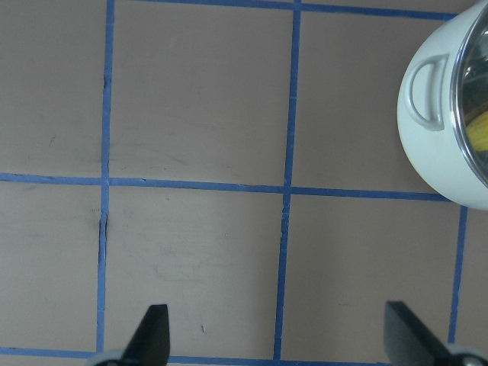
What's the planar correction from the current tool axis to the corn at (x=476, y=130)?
Right 26.0 cm / up 9.4 cm

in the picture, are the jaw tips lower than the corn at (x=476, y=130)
Yes

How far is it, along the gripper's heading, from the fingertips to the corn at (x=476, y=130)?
26.5 cm

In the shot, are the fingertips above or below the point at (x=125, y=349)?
Above

